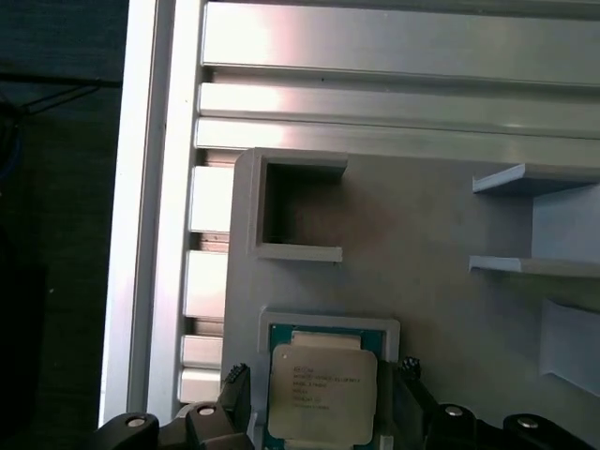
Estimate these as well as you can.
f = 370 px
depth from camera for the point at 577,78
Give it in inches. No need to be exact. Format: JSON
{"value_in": 7}

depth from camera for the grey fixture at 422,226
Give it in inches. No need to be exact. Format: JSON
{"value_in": 7}

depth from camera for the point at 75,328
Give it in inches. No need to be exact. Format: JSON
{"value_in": 40}

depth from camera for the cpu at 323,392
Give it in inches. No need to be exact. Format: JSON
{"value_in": 6}

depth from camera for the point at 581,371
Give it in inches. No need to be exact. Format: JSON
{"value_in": 6}

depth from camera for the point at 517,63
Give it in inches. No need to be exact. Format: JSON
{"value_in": 7}

